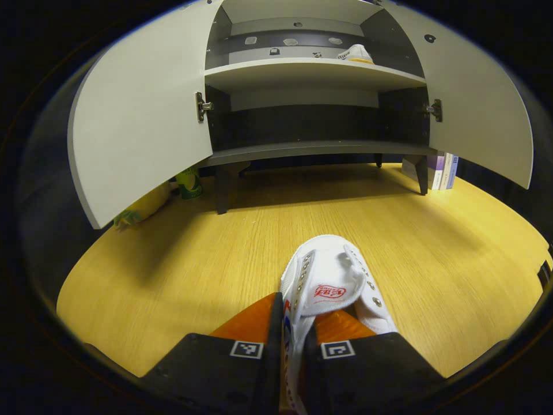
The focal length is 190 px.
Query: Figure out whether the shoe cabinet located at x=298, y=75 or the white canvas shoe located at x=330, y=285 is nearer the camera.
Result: the white canvas shoe
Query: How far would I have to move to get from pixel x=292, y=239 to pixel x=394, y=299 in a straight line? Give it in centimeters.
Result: roughly 17.4 cm
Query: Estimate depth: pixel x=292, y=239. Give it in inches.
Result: roughly 10.8 in
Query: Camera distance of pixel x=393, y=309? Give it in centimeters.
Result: roughly 13.6 cm
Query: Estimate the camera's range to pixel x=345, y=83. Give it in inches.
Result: roughly 14.4 in
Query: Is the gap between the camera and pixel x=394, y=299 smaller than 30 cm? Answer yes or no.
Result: yes
